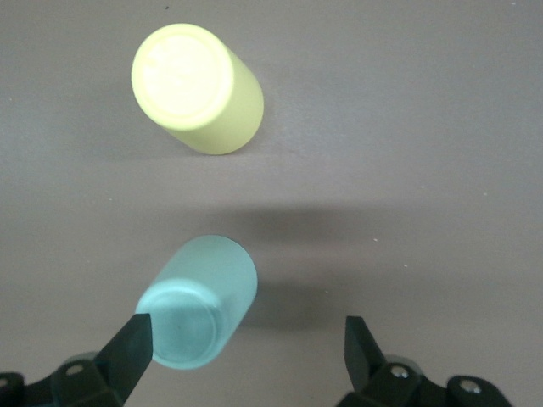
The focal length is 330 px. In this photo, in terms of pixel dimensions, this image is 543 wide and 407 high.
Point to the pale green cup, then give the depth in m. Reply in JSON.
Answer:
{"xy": [199, 309], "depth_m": 0.184}

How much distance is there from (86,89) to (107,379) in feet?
0.75

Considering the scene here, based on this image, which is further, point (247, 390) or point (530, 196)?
point (247, 390)

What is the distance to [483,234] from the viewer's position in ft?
0.83

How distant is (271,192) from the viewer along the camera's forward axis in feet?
0.85

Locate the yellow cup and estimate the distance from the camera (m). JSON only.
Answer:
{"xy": [196, 87], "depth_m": 0.174}

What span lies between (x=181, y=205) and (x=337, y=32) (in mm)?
179

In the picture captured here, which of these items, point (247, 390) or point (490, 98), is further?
point (247, 390)

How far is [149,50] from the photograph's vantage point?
0.567 ft

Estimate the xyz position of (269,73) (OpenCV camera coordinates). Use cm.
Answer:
(-0.3, -10.1, 25.0)

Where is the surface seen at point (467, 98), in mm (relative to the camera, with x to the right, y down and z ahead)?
(145, -80, 245)

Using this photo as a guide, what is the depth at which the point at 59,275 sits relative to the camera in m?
0.28

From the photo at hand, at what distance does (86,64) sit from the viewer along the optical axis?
256 millimetres

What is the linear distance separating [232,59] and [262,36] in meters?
0.09

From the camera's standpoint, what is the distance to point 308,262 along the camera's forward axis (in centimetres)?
26.3

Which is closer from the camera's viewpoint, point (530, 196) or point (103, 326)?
point (530, 196)

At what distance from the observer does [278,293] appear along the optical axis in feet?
0.88

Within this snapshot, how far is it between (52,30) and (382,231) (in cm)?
30.3

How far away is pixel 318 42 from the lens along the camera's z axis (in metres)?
0.25
